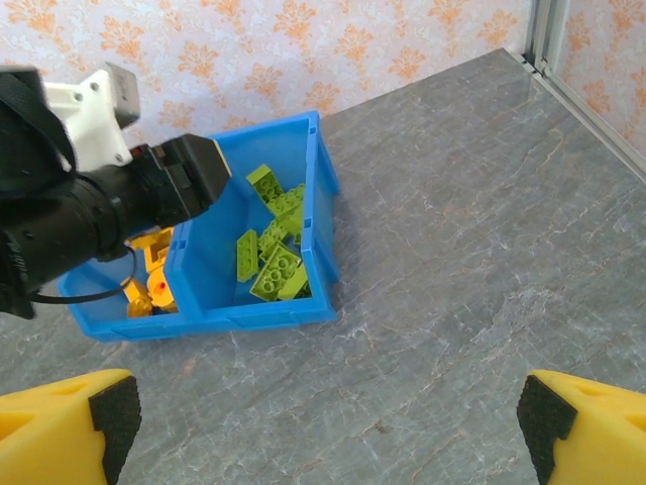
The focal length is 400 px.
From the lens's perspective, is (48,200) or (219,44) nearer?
(48,200)

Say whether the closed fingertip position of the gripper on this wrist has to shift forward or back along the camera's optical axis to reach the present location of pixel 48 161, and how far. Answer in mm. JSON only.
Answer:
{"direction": "forward", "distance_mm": 121}

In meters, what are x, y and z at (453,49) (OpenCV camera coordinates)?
(0.196, -0.295, 0.607)

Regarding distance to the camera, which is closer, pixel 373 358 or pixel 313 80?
pixel 373 358

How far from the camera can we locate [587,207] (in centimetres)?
43.5

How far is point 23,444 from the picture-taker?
6.1 centimetres

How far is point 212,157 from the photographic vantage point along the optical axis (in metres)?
0.34

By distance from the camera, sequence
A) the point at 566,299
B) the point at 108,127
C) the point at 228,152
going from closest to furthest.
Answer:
the point at 108,127
the point at 566,299
the point at 228,152

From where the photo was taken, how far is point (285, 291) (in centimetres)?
44.2

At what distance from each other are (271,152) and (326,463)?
0.37 metres

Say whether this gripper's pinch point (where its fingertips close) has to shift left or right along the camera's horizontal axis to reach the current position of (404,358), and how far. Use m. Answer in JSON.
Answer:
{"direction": "right", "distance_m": 0.078}

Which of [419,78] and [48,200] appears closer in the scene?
[48,200]

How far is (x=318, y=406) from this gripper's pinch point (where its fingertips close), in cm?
33.6

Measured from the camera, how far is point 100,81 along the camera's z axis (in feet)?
0.94

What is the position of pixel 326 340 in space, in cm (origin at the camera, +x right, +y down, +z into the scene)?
(-0.1, 11.2, 43.7)

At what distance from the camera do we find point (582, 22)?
52.7 centimetres

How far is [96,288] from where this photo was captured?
48.0cm

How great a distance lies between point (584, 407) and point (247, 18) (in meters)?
0.57

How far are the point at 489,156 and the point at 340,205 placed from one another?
0.670 ft

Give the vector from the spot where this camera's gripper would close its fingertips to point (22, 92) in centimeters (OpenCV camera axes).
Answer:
(-15.4, -10.9, 10.4)

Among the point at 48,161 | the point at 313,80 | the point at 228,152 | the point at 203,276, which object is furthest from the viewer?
the point at 313,80

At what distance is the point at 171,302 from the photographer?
0.48 metres

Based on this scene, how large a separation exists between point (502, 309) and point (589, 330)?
78 mm

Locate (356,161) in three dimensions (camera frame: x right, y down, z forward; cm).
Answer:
(4.3, -11.3, 57.5)

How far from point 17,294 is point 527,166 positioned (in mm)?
516

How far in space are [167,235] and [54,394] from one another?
508 mm

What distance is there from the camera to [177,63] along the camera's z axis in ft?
1.77
